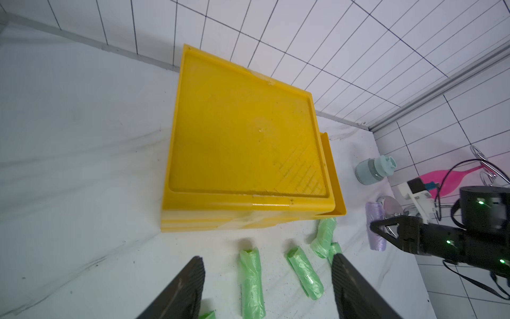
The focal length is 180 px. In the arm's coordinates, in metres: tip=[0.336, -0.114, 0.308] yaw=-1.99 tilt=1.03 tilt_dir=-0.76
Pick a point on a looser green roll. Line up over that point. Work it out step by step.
Looser green roll: at (312, 286)
Spot straight below the gripper: (185, 258)
Error right in the image ≈ 0.264 m
Error up in the image ≈ -0.051 m
Image right, in the arm's axes = (cos(yaw), sin(yaw)) = (cos(-1.99), sin(-1.99)) = (-0.407, -0.913)
Image up, in the arm's axes = (-sin(yaw), cos(yaw)) = (0.913, -0.407)
Move = error right × image right + error up × image up = 0.264 × (-0.407, -0.913) + (-0.051) × (0.913, -0.407) = (-0.154, -0.220) m
Target = tip + move = (0.336, -0.114) + (-0.154, -0.220) = (0.182, -0.334) m
Distance to move = √((-0.154)² + (-0.220)²) = 0.269 m
Lined up before moving (within 0.02 m)? 0.269 ≥ 0.02, so no
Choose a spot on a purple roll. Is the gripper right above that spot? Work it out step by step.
Purple roll: at (374, 210)
Spot straight below the gripper: (185, 258)
Error right in the image ≈ 0.398 m
Error up in the image ≈ 0.094 m
Image right, in the arm's axes = (cos(yaw), sin(yaw)) = (cos(-1.99), sin(-1.99)) = (-0.407, -0.913)
Image up, in the arm's axes = (-sin(yaw), cos(yaw)) = (0.913, -0.407)
Move = error right × image right + error up × image up = 0.398 × (-0.407, -0.913) + 0.094 × (0.913, -0.407) = (-0.076, -0.402) m
Target = tip + move = (0.336, -0.114) + (-0.076, -0.402) = (0.260, -0.516) m
Distance to move = √((-0.076)² + (-0.402)²) = 0.409 m
Lined up (within 0.02 m)? 0.409 ≥ 0.02, so no
